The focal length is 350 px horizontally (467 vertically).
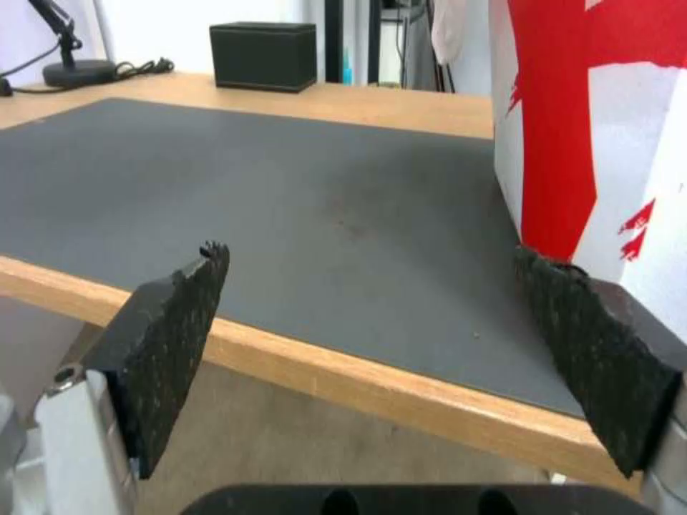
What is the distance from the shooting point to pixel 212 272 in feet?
0.36

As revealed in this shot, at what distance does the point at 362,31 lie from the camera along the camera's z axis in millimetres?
1321

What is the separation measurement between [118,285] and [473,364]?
0.871ft

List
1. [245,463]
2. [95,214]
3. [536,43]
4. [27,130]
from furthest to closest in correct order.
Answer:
[245,463]
[27,130]
[95,214]
[536,43]

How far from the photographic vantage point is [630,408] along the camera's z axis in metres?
0.08

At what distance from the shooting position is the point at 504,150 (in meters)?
0.28

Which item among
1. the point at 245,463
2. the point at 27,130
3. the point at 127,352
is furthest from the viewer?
the point at 245,463

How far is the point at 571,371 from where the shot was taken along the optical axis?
98 mm

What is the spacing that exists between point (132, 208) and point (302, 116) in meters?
0.32

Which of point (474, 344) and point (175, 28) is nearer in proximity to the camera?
point (474, 344)

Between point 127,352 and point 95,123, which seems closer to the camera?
point 127,352

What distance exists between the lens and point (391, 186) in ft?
1.30

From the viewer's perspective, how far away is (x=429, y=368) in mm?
216

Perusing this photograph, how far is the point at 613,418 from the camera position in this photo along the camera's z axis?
8.5cm

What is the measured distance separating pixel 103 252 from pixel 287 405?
918 mm

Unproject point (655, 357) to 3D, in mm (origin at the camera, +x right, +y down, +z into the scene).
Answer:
(68, 16, 75)

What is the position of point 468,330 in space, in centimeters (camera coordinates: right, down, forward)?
(8.6, 3.7, 23.9)

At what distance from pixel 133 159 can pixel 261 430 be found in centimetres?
80.7

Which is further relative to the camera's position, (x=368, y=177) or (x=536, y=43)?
(x=368, y=177)

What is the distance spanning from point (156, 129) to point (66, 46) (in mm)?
481

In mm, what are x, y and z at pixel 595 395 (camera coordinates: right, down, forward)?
(66, 27, 90)

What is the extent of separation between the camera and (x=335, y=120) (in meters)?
0.59

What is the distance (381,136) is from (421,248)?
24.8 centimetres
